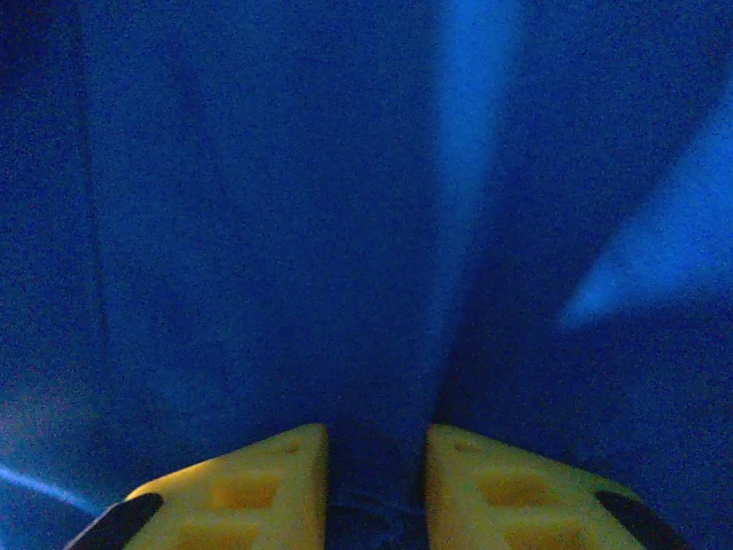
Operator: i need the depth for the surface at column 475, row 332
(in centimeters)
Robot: 8.3 cm
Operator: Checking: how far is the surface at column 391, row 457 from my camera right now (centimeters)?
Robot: 8.3 cm
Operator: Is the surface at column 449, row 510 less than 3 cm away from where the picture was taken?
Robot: no
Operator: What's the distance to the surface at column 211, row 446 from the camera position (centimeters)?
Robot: 9.2 cm
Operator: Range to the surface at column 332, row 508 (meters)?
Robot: 0.089 m
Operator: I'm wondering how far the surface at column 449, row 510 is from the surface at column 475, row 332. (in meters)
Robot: 0.030 m
